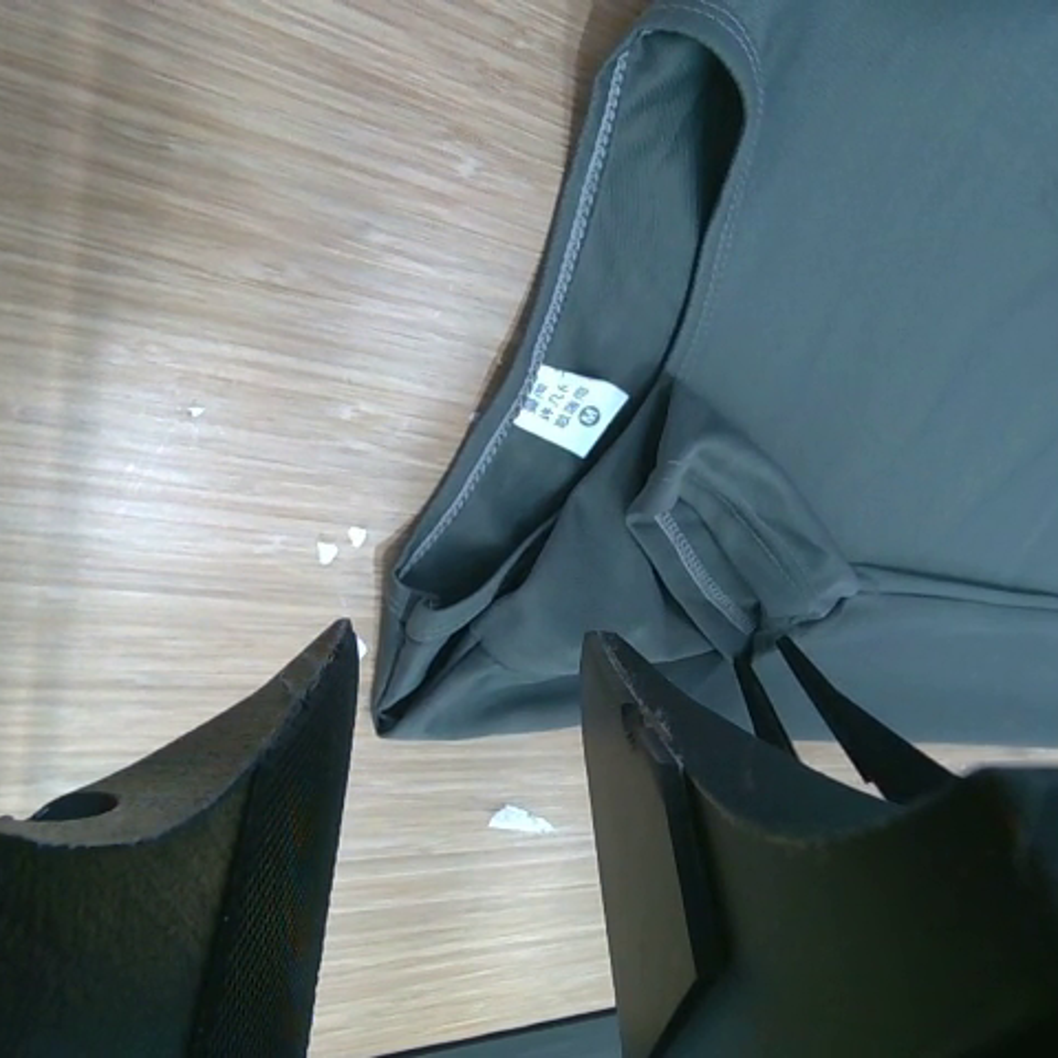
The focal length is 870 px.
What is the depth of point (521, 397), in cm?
26.2
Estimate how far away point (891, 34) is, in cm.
26.0
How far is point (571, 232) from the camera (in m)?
0.246
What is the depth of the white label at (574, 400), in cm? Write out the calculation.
True size ≈ 2.3 cm
Endpoints: (554, 444), (586, 377)
Size in pixels = √((586 - 554)² + (444 - 377)²) = 74 px
Distance = focal length · true size / size in pixels = 870 · 2.3 / 74 = 27.0 cm
